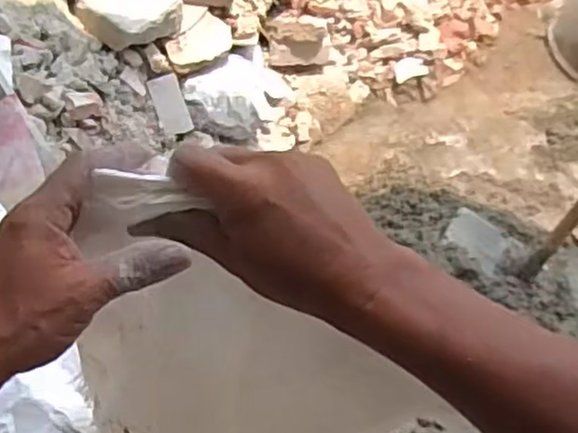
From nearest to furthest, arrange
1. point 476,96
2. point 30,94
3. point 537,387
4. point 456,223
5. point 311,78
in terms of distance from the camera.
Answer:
1. point 537,387
2. point 30,94
3. point 456,223
4. point 311,78
5. point 476,96

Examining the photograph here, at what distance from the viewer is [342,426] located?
0.55 m

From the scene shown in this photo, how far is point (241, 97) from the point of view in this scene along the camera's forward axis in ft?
5.93

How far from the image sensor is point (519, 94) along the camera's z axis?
2.58 m

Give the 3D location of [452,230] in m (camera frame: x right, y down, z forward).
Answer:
(0.425, 0.032, 1.979)

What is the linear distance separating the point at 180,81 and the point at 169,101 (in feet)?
0.23

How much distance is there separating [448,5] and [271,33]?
2.926ft

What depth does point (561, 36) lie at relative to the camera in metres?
2.67

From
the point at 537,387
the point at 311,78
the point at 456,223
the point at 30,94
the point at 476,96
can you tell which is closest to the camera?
the point at 537,387

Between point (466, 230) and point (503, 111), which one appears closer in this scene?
point (466, 230)

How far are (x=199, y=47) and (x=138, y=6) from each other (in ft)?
0.68

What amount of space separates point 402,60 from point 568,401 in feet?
7.29

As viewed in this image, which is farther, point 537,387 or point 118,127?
point 118,127

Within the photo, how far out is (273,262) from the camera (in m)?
0.37

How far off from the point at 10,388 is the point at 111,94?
83.2 centimetres

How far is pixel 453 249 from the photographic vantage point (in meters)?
1.93

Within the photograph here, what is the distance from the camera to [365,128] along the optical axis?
7.465ft

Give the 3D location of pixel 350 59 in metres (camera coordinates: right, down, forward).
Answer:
(0.202, -0.536, 2.390)

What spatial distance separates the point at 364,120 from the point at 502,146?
47.2 cm

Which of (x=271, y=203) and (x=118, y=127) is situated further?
(x=118, y=127)

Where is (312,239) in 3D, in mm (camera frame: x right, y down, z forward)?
(11, 11, 362)

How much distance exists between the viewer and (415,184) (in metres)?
2.09

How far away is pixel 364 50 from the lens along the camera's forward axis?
2424 millimetres
